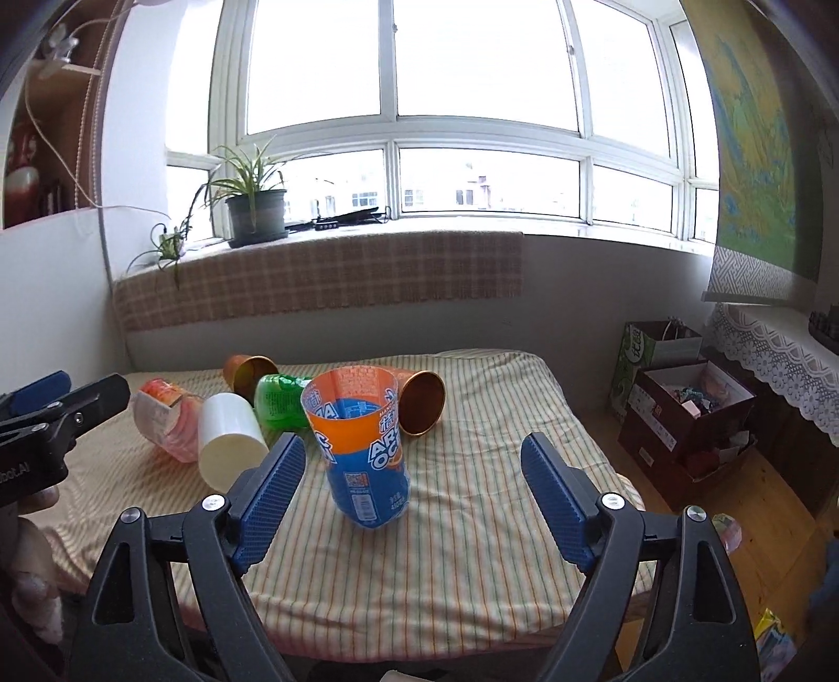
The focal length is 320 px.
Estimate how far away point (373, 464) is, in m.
0.200
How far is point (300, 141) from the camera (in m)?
1.047
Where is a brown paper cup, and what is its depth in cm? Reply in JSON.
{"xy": [243, 372], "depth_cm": 37.4}
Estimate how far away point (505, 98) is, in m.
1.050
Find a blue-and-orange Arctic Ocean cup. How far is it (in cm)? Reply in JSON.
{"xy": [351, 406], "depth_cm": 24.7}
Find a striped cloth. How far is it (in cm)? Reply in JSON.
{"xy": [467, 574], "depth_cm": 19.0}
